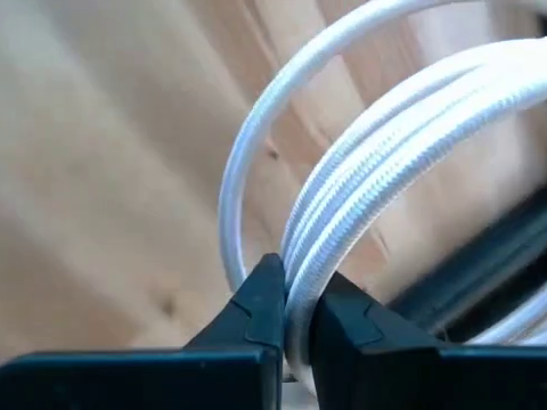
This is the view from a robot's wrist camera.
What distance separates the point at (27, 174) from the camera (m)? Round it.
0.13

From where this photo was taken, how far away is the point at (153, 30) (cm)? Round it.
13

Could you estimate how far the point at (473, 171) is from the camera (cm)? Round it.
20

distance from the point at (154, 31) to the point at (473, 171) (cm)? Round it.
17

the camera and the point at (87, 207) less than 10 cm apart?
no

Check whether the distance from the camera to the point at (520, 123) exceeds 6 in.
yes

